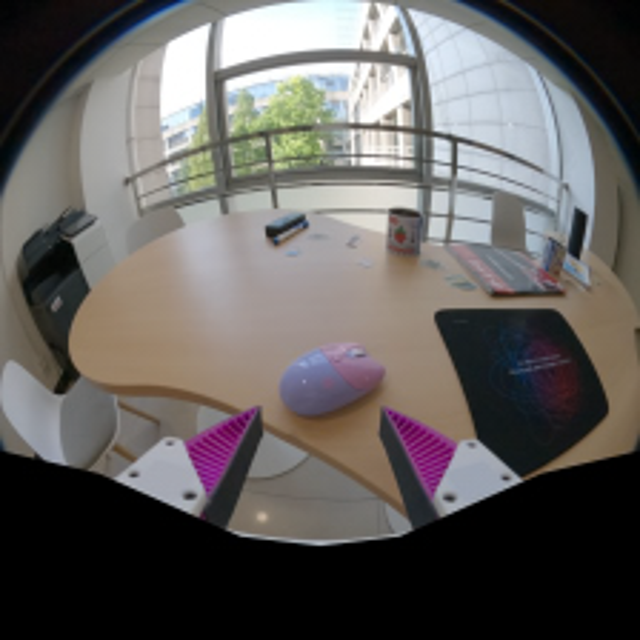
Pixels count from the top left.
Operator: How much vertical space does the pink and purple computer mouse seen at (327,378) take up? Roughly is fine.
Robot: 0.04 m
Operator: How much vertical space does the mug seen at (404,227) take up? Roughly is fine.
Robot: 0.08 m
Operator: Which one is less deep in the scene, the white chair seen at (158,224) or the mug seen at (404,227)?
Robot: The mug
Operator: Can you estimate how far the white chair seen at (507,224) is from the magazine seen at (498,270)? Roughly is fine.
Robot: 1.21 m
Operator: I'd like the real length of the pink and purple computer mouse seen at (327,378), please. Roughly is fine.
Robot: 0.09 m
